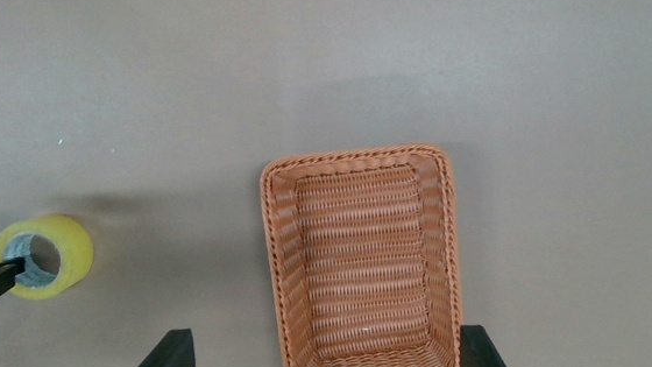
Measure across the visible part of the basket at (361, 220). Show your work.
Physical size ≈ 23.8 cm
Edges: (273, 283), (456, 265)
Size in the image = √((456 - 273)² + (283 - 265)²) = 184 px
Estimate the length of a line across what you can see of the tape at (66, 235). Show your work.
Physical size ≈ 10.4 cm
Edges: (24, 222), (66, 288)
Size in the image = √((66 - 24)² + (288 - 222)²) = 78 px
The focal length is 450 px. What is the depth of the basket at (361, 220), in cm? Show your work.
Depth = focal length · physical size / size in the image = 450 · 23.8 / 184 = 58.2 cm
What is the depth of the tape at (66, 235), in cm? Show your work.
Depth = focal length · physical size / size in the image = 450 · 10.4 / 78 = 60.0 cm
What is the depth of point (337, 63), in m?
0.60
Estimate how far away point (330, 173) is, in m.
0.61
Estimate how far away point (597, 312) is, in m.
0.65
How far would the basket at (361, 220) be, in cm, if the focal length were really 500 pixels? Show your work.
Depth = focal length · physical size / size in the image = 500 · 23.8 / 184 = 64.7 cm
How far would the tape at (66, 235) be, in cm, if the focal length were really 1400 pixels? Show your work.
Depth = focal length · physical size / size in the image = 1400 · 10.4 / 78 = 186.7 cm
